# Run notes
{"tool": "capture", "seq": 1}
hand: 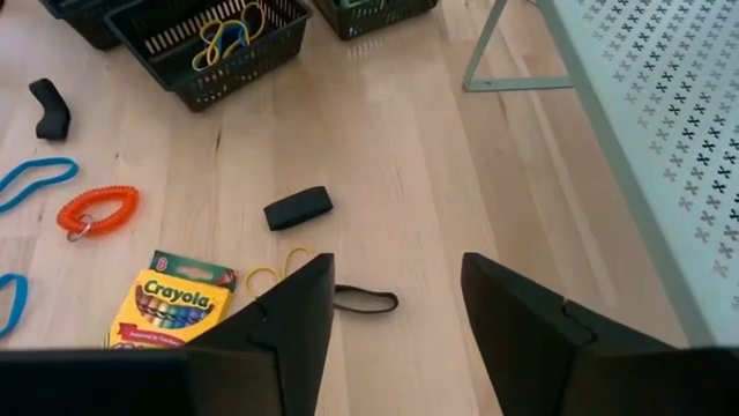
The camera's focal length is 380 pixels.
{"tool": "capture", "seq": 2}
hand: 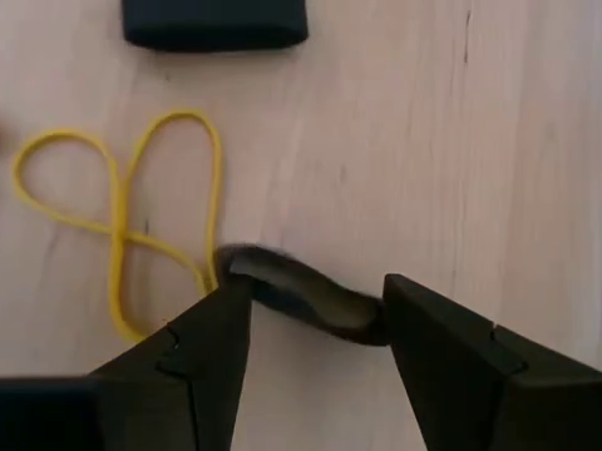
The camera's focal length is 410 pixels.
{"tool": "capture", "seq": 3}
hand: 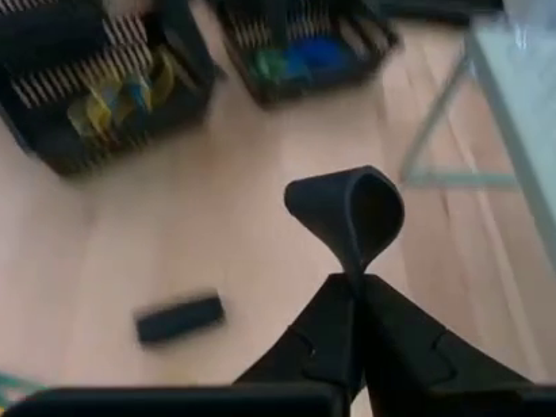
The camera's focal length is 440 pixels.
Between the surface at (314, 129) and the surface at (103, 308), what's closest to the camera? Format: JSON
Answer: {"answer": "surface at (103, 308)"}
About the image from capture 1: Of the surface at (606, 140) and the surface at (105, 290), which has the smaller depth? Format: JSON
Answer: {"answer": "surface at (606, 140)"}
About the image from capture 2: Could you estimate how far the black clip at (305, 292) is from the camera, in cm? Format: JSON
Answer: {"answer_cm": 11.7}
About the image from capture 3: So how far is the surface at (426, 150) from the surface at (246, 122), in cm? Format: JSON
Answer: {"answer_cm": 17.2}
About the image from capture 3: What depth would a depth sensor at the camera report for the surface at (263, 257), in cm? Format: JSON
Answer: {"answer_cm": 33.4}
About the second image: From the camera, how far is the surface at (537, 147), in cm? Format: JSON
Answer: {"answer_cm": 16.5}
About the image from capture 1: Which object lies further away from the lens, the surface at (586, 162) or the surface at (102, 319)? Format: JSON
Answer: {"answer": "surface at (586, 162)"}
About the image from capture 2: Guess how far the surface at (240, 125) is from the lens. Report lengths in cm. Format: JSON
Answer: {"answer_cm": 13.1}
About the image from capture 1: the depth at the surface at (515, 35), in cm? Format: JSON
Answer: {"answer_cm": 44.4}
